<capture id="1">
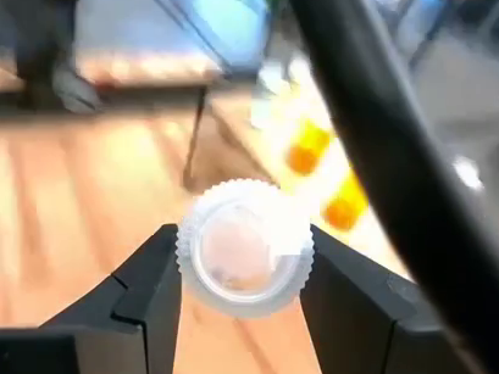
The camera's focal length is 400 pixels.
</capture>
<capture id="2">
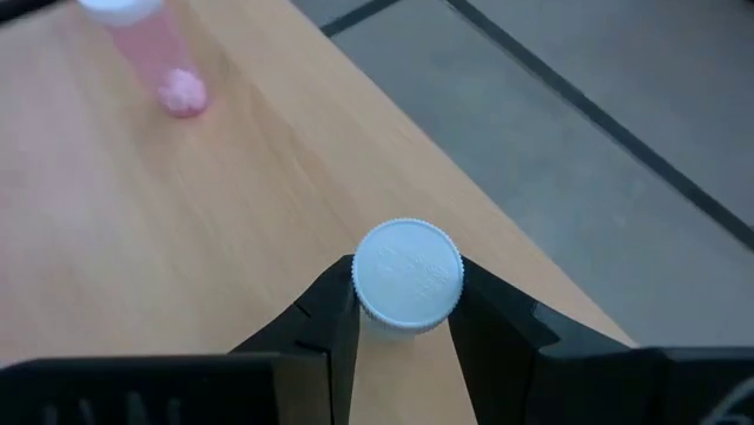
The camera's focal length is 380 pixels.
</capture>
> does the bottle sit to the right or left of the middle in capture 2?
Left.
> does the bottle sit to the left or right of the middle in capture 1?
Right.
